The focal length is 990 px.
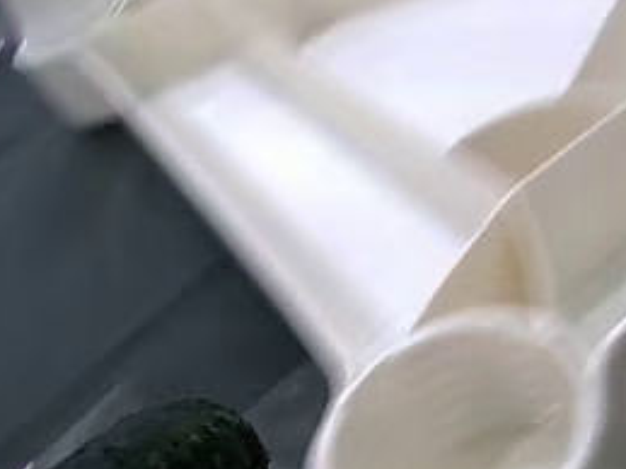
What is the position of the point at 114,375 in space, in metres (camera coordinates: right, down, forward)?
(-0.062, 0.045, 0.325)

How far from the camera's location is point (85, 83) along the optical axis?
0.45 meters

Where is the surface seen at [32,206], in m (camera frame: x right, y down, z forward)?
(-0.116, -0.010, 0.447)

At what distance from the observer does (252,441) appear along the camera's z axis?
0.327 feet

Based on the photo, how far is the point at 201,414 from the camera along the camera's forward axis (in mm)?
95

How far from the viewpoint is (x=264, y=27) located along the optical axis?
16.79 inches

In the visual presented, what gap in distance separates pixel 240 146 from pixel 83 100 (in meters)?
0.13

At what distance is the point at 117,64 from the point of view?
441mm

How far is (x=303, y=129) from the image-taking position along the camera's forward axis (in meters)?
0.36

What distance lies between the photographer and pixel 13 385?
35.2cm

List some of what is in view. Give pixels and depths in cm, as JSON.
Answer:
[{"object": "vacant corner socket", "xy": [465, 467], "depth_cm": 18.7}]

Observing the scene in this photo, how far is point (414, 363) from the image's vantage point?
0.20 m
